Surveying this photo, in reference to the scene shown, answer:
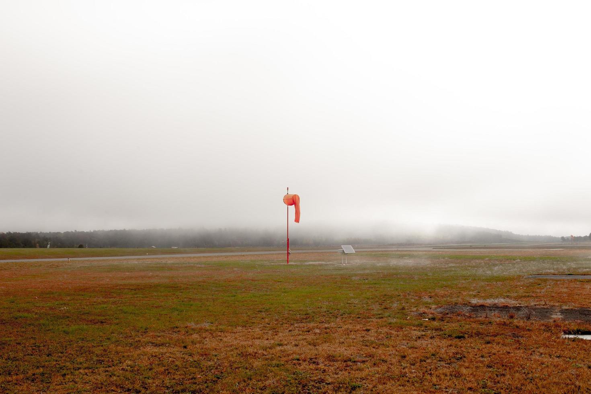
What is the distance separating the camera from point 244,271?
32031 mm

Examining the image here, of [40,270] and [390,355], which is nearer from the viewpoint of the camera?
[390,355]

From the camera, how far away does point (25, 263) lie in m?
44.6

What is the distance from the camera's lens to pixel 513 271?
28406mm

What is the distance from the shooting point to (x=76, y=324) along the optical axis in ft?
40.3

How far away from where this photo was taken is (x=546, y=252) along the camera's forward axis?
197 ft

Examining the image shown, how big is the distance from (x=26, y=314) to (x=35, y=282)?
1387 centimetres

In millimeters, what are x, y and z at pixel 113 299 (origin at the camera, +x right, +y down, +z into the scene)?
(-9201, 5175, 17297)

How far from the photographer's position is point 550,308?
44.5 feet

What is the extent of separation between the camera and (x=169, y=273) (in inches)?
1217

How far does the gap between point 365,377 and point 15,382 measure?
7.46 m

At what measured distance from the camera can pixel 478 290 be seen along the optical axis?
18.6 meters

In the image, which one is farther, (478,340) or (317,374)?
(478,340)

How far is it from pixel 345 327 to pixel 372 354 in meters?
2.77

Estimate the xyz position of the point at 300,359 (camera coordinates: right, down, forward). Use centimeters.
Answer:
(13, 400, 841)

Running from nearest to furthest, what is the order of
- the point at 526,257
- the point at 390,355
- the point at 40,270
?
the point at 390,355 < the point at 40,270 < the point at 526,257

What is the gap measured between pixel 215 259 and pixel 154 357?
146ft

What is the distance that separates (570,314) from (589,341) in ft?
13.0

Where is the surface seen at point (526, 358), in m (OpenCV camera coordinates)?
(5.46, 3.81, 8.09)

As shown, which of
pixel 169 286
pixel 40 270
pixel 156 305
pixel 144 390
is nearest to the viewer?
pixel 144 390

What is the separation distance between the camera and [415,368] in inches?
300

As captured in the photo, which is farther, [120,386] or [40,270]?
[40,270]

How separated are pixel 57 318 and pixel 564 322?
17960 mm
